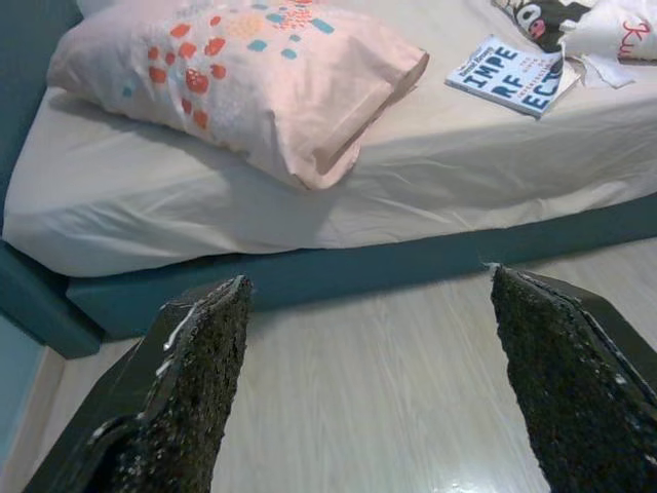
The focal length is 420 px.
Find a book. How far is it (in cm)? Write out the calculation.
Position in the image: (524, 81)
Endpoints: (470, 56), (564, 92)
Size in pixels = √((564 − 470)² + (92 − 56)²) = 101 px
True size ≈ 18.7 cm
Distance = focal length × true size / size in pixels = 420 × 18.7 / 101 = 77.8 cm
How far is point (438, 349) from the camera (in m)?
0.862
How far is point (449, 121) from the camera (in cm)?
69.0
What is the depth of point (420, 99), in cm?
73.3
